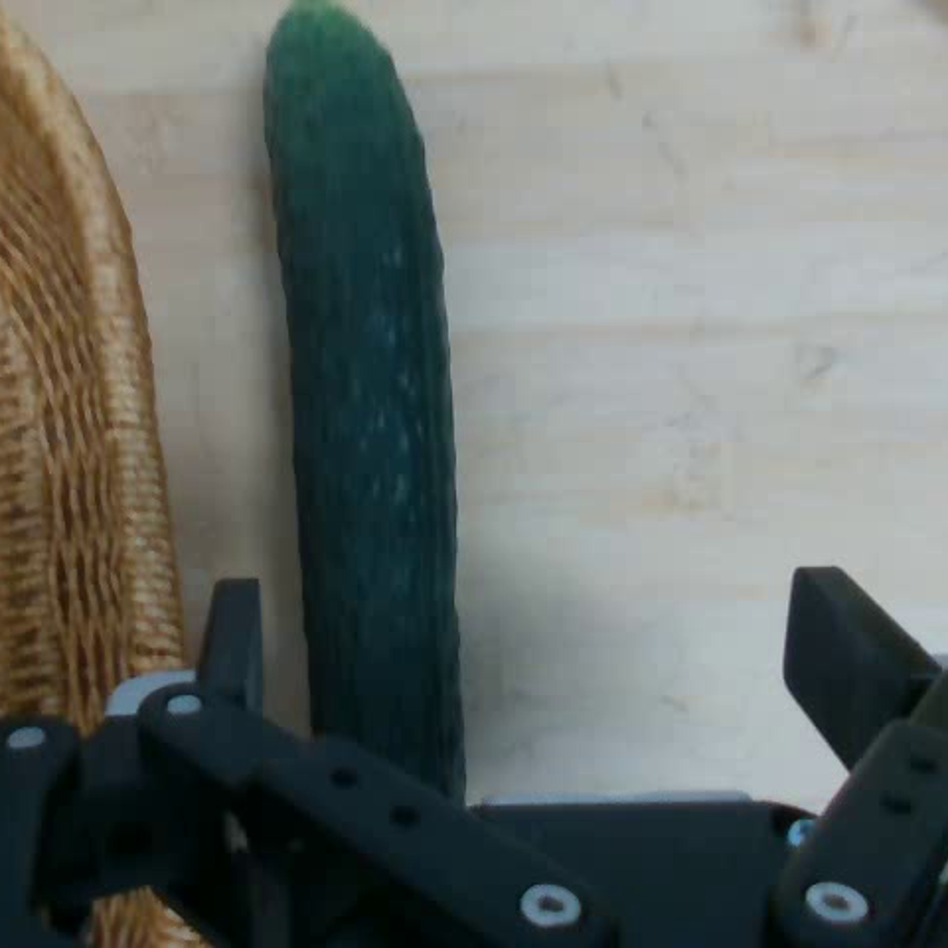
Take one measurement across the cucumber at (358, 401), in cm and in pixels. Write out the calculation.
Real size ≈ 3.5 cm
Endpoints: (295, 406), (450, 394)
Size in pixels = √((450 − 295)² + (406 − 394)²) = 155 px
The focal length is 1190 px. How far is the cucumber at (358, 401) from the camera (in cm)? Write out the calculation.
Depth = focal length × real size ÷ size in pixels = 1190 × 3.5 ÷ 155 = 26.9 cm
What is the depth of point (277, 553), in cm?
29.0
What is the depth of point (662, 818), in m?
0.114
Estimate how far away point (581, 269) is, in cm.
29.3
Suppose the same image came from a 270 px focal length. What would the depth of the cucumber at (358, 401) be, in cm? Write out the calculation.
Depth = focal length × real size ÷ size in pixels = 270 × 3.5 ÷ 155 = 6.1 cm
